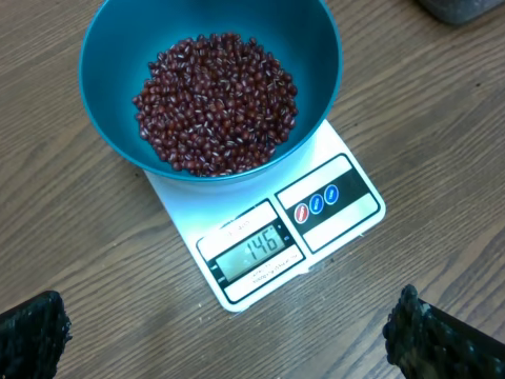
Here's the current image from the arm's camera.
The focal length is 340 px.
The distance between the lens and the display at <264, 243> is 27 cm.
The in-plane displacement between the gripper axis and the blue bowl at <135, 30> amounts to 7 cm to the left and 7 cm up.
Depth-wise, along the approach, the blue bowl lies in front of the fingers by 21 cm.
